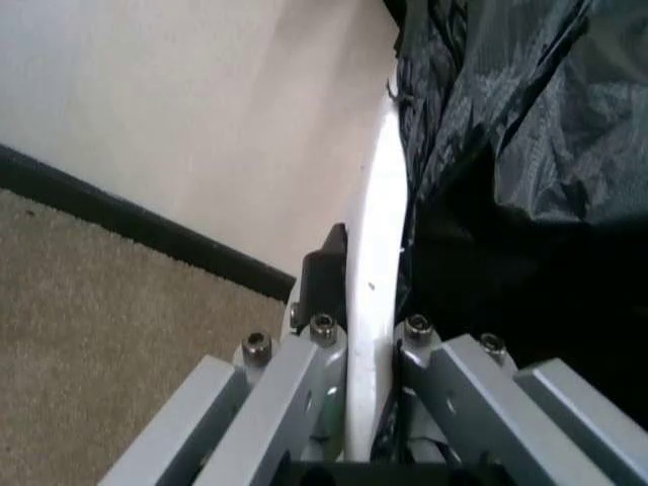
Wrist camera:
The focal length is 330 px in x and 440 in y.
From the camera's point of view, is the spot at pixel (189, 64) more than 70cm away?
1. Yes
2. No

2

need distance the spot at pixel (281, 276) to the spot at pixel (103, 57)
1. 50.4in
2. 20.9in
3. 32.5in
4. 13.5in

4

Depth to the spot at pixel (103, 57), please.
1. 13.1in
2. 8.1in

1

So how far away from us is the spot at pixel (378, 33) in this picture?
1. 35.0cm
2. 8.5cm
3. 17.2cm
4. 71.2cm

1

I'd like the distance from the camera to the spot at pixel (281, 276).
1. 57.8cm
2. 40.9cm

1

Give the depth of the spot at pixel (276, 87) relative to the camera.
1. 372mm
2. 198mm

1

